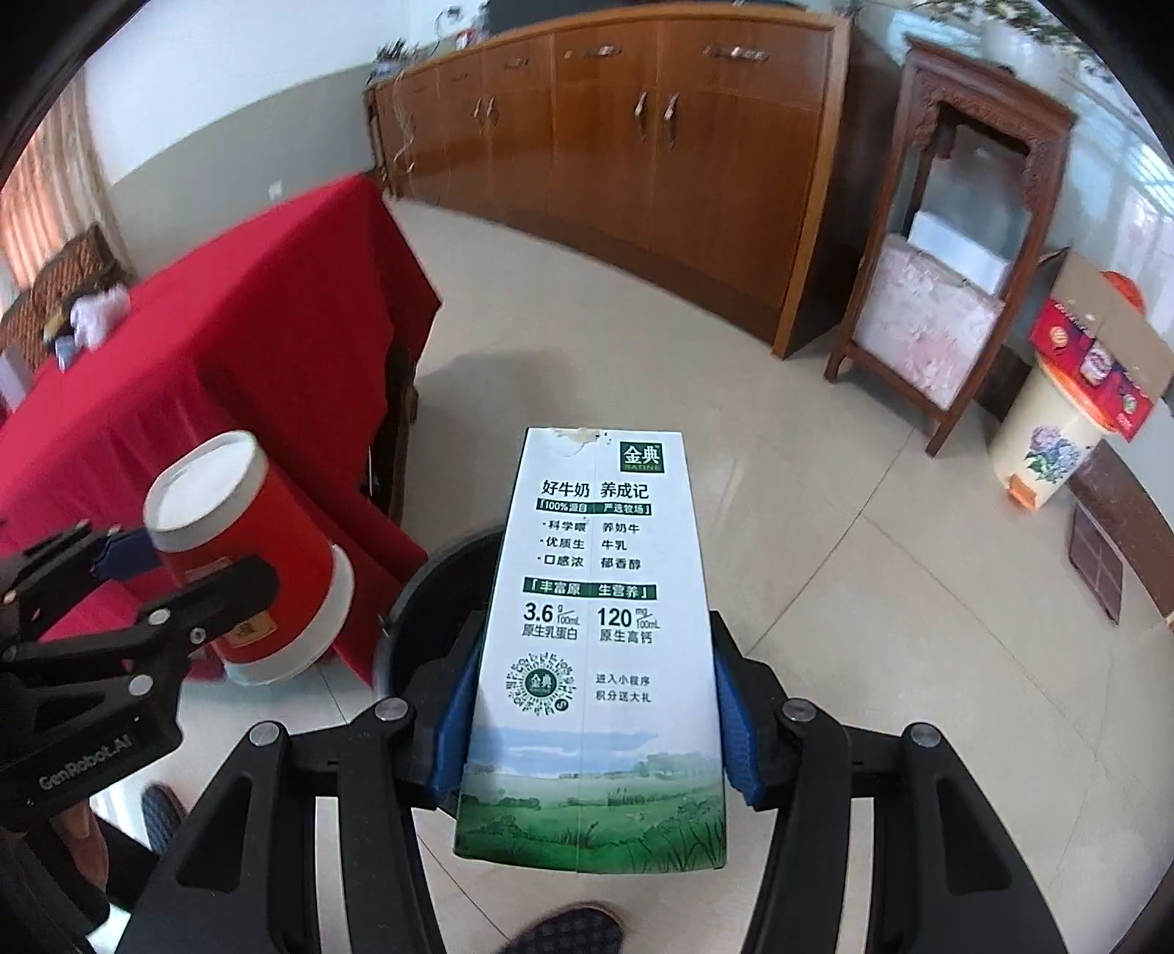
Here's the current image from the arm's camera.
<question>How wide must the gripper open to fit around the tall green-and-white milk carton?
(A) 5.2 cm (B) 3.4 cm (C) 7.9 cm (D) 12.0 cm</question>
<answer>A</answer>
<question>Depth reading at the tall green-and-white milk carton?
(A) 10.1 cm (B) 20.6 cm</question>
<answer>A</answer>
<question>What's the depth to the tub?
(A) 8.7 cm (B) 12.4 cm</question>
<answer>B</answer>
